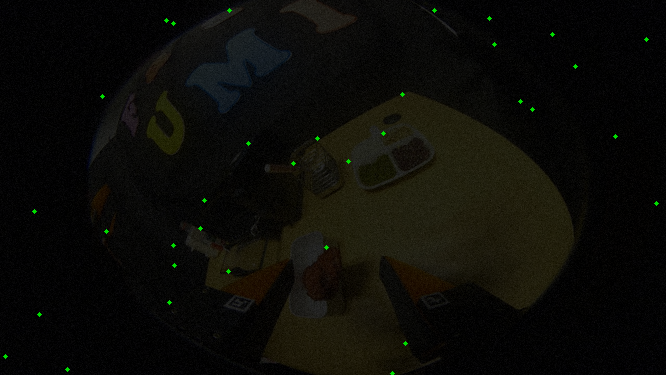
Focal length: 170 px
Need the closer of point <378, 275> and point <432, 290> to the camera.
point <432, 290>
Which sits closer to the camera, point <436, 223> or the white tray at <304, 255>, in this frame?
point <436, 223>
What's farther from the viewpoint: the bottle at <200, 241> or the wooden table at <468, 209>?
the bottle
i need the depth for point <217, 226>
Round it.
about 39 centimetres
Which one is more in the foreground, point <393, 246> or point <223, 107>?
point <393, 246>
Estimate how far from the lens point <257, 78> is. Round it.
about 38 centimetres
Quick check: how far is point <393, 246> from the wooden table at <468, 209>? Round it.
about 11 centimetres
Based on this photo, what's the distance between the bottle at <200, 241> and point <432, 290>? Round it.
about 67 centimetres
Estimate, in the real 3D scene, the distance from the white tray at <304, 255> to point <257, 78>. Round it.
about 58 centimetres
